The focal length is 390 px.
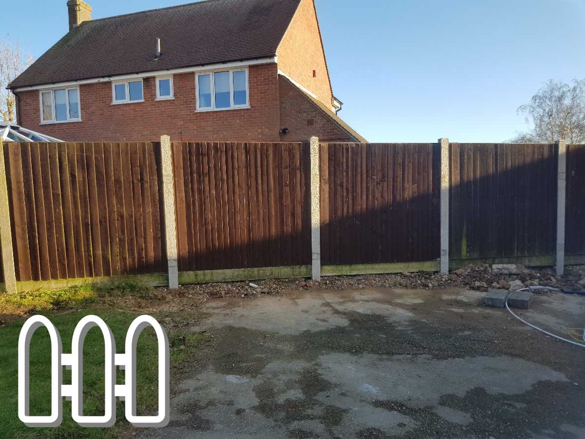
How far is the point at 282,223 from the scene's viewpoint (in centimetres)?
753

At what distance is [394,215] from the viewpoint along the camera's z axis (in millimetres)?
7875

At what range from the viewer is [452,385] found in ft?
12.1

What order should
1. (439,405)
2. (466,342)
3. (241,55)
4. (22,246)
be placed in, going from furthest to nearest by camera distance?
(241,55), (22,246), (466,342), (439,405)

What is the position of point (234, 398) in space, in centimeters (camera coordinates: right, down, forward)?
(-51, 157, 346)

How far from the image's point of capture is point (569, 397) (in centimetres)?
348

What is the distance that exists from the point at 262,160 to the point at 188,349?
395 centimetres

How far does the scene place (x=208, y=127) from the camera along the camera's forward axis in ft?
48.6

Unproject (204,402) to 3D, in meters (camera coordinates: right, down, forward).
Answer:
(-0.76, 1.58, 3.40)

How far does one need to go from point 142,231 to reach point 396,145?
5.12 meters

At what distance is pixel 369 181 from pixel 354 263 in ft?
5.40

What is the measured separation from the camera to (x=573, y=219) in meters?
8.35

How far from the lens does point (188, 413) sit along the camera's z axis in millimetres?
3236

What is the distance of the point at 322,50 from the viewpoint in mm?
19984

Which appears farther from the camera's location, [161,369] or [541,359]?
[541,359]

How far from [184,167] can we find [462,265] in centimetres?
586

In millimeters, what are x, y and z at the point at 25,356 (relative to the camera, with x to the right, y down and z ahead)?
(-1920, 984, 2834)

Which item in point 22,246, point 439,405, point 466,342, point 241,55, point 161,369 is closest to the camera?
point 161,369

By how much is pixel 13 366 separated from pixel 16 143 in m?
4.21

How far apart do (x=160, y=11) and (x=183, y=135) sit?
827cm

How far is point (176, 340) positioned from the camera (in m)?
4.77

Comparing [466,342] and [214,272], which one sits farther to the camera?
[214,272]
